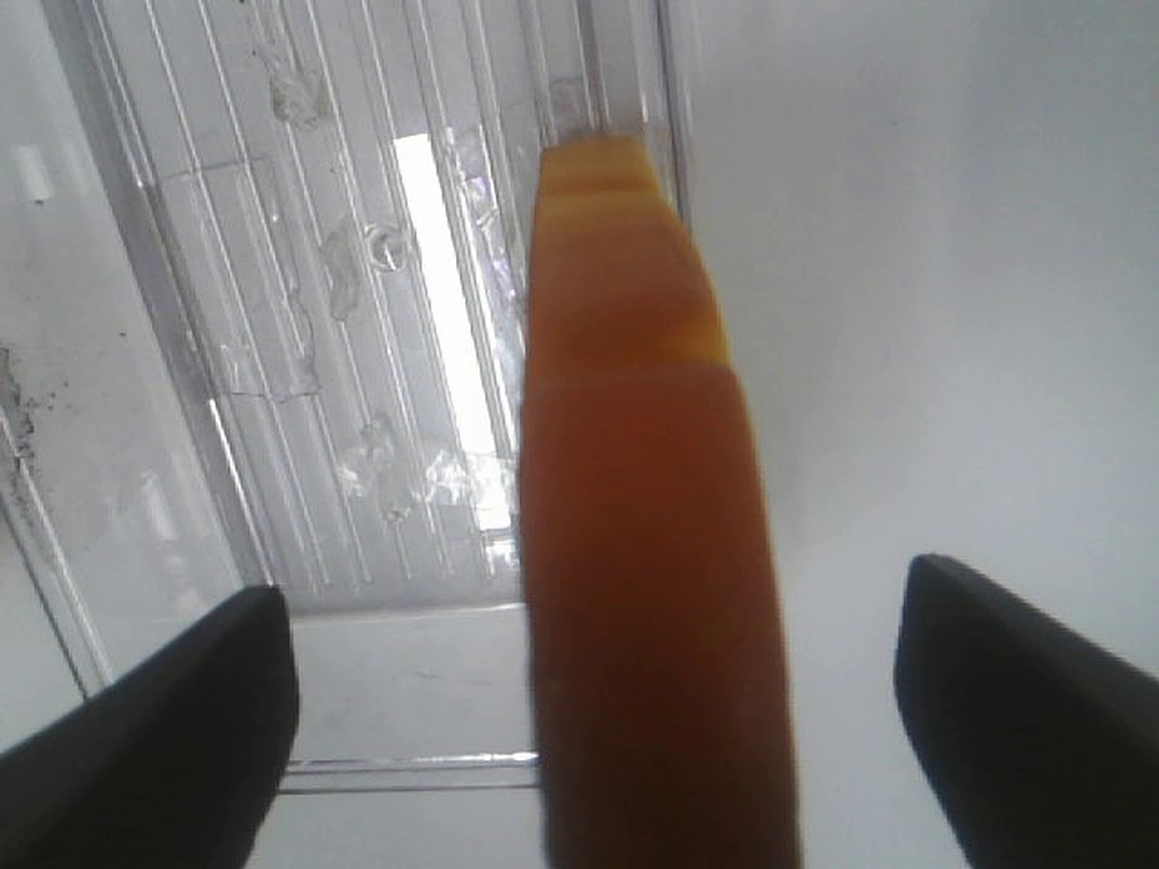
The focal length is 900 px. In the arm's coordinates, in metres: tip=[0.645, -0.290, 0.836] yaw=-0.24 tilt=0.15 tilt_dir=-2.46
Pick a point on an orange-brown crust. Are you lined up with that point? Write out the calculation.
Orange-brown crust: at (632, 544)
Spot straight below the gripper: (610, 356)
Offset right in the picture ≈ 0.006 m
Offset up in the picture ≈ 0.040 m (measured in the arm's xy plane; from this camera angle, the point appears below the landing spot)
Picture right, in the arm's axes = (cos(yaw), sin(yaw)) = (cos(-0.24), sin(-0.24)) = (0.971, -0.238)
Picture up, in the arm's axes = (-sin(yaw), cos(yaw)) = (0.238, 0.971)
Move = offset right × picture right + offset up × picture up = 0.006 × (0.971, -0.238) + 0.040 × (0.238, 0.971) = (0.015, 0.037) m
Goal = tip + move = (0.645, -0.290) + (0.015, 0.037) = (0.660, -0.253) m
Distance to move = √(0.015² + 0.037²) = 0.040 m
Lined up (within 0.02 m)? 0.040 ≥ 0.02, so no
